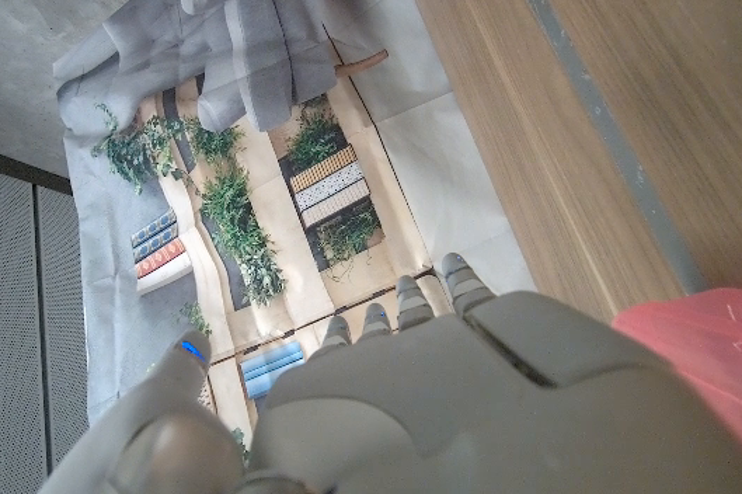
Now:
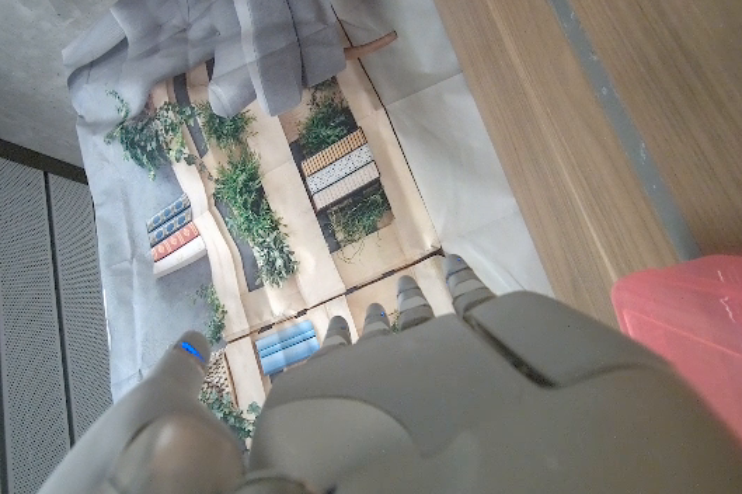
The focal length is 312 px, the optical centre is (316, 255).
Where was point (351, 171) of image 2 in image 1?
[341, 188]
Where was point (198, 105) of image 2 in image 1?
[187, 120]
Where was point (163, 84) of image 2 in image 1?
[152, 98]
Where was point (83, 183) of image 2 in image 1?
[71, 196]
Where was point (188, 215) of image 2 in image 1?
[174, 230]
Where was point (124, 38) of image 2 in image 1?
[115, 52]
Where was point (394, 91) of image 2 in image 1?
[385, 109]
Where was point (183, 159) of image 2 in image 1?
[170, 173]
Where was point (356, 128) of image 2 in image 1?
[346, 145]
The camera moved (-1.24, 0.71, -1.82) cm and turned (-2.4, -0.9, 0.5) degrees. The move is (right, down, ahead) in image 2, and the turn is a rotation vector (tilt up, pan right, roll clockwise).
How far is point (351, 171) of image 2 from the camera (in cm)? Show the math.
In image 1: (341, 188)
Lens distortion: small
Corrected for the turn = (341, 188) rotated by (2.4, 0.9, -0.5) degrees = (346, 174)
Shift in x = 346 − 351 = -5 px, too small to triangulate
Depth ≈ 57.7 cm
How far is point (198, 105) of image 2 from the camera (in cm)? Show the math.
In image 1: (187, 120)
Lens distortion: small, but non-square pixels can throw off triangulation
Depth ≈ 66.9 cm
